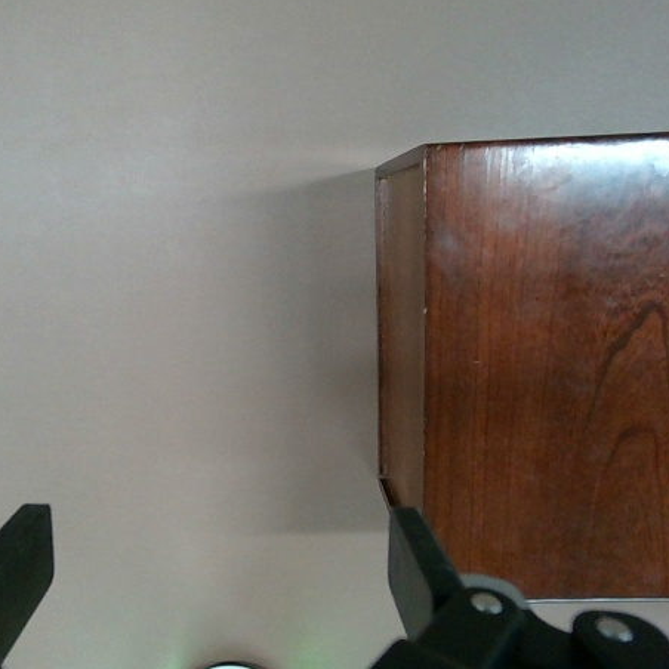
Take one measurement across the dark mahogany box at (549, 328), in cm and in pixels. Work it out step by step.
Physical size ≈ 33.7 cm
Edges: (549, 139), (549, 597)
Size in the image = 597 - 139 = 458 px
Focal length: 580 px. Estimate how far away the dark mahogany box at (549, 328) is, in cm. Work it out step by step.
Distance from the camera = focal length × physical size / size in the image = 580 × 33.7 / 458 = 42.7 cm
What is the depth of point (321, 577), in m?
0.673
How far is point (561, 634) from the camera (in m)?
0.103
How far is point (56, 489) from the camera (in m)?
0.668
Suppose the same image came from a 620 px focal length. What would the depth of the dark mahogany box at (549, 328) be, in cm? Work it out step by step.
Distance from the camera = focal length × physical size / size in the image = 620 × 33.7 / 458 = 45.6 cm
